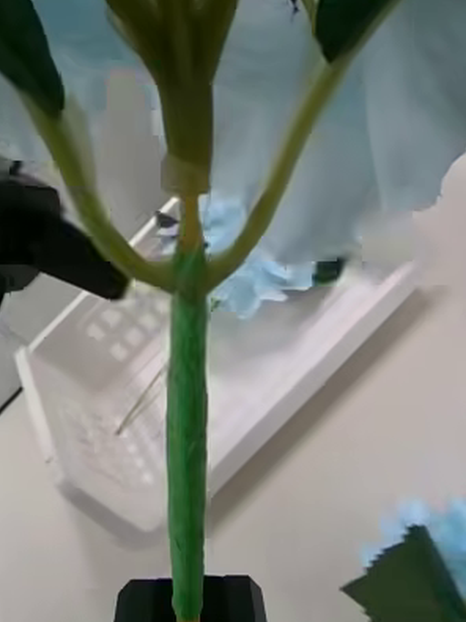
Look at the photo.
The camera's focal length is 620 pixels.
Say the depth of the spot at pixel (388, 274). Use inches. ~22.9 in
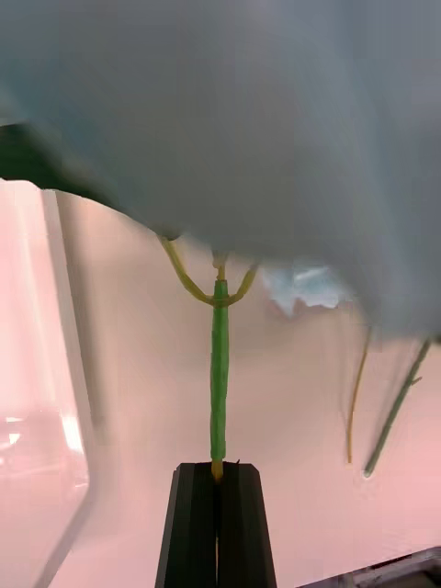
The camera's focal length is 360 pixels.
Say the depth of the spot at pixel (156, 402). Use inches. ~12.1 in
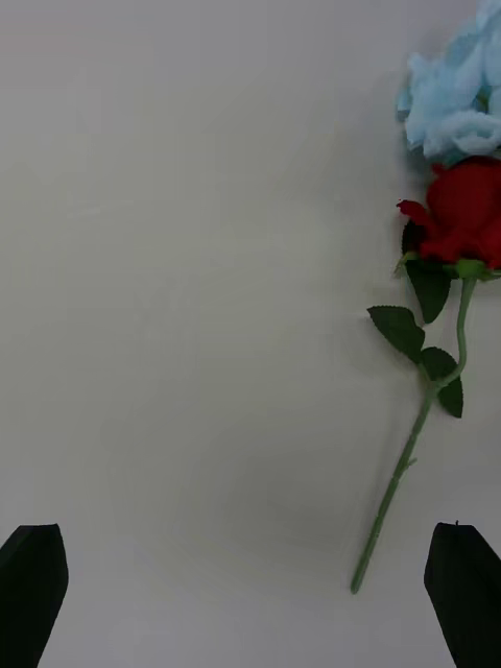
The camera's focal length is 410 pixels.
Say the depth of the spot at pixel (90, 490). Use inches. ~10.7 in
